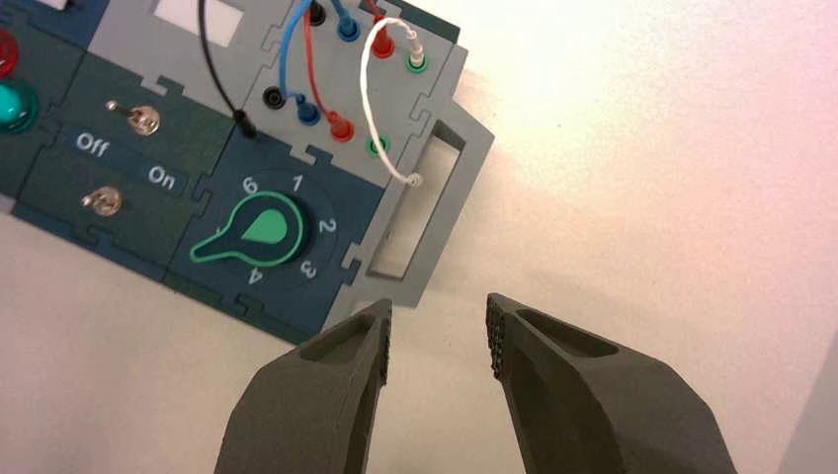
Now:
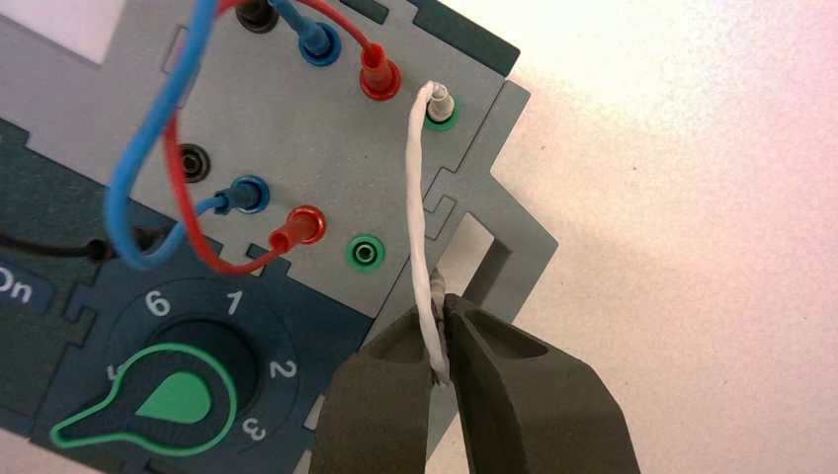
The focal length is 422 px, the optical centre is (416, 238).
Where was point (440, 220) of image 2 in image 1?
[421, 124]
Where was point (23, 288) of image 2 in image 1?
[169, 179]
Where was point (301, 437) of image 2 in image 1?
[339, 275]
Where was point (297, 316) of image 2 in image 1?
[337, 190]
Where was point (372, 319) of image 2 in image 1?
[383, 189]
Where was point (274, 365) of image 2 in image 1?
[322, 224]
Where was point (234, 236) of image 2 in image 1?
[299, 140]
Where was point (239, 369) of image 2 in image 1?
[303, 214]
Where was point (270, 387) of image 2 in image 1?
[319, 240]
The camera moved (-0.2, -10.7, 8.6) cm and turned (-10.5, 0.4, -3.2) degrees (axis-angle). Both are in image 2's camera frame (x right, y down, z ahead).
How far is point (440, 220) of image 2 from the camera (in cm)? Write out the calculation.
Match in image 1: (421, 124)
Lens distortion: small
With the camera's turn undone = (421, 124) rotated by (10.5, -0.4, 3.2) degrees = (427, 36)
Disparity in y = 36 - 220 = -184 px
Pixels from centre = 36 - 238 = -202 px
Depth = (focal length * move down - pixels from centre * move ahead) / disparity = (422 * (-10.7) - (-202) * 8.6) / (-184) = (-4515.4 - (-1737.2)) / (-184) = -2778.2 / (-184) = 15.1 cm
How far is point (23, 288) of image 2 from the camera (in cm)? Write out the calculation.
Match in image 1: (169, 179)
Lens distortion: small
With the camera's turn undone = (169, 179) rotated by (10.5, -0.4, 3.2) degrees = (159, 82)
Disparity in y = 82 - 288 = -206 px
Pixels from centre = 82 - 238 = -156 px
Depth = (focal length * move down - pixels from centre * move ahead) / disparity = (422 * (-10.7) - (-156) * 8.6) / (-206) = (-4515.4 - (-1341.6)) / (-206) = -3173.8 / (-206) = 15.4 cm
